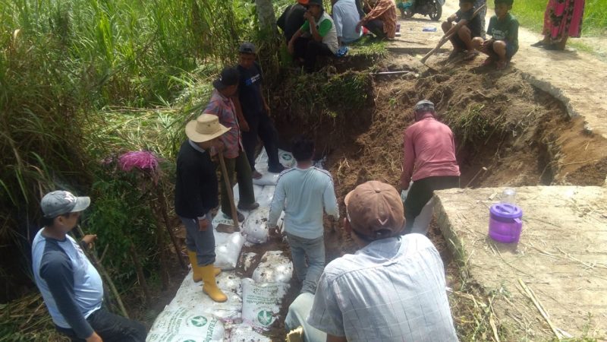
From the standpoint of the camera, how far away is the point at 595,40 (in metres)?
6.79

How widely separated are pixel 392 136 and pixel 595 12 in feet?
17.9

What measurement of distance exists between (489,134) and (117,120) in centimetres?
410

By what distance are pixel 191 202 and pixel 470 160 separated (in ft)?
10.8

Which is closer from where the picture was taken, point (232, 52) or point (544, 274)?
point (544, 274)

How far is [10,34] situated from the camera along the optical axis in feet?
11.3

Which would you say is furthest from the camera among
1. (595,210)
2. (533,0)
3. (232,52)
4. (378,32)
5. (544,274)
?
(533,0)

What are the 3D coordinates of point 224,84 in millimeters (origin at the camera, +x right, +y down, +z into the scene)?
(-696, -763, 3801)

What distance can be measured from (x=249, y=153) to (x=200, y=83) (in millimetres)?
1321

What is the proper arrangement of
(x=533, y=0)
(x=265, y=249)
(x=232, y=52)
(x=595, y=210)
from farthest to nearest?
(x=533, y=0), (x=232, y=52), (x=265, y=249), (x=595, y=210)

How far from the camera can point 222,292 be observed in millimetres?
3416

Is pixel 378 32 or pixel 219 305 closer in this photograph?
pixel 219 305

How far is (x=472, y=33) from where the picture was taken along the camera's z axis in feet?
18.2

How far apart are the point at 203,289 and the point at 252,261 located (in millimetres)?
649

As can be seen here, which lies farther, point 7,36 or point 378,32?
point 378,32

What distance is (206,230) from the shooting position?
324 cm

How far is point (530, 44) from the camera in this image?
657cm

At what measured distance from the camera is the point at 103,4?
6883mm

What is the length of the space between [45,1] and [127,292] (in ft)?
12.8

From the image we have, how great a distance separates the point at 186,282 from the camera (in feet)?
11.3

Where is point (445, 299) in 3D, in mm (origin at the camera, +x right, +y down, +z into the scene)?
(533, 484, 1614)

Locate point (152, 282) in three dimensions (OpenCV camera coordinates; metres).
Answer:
(-1.33, 0.98, 3.78)

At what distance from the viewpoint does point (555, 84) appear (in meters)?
4.62
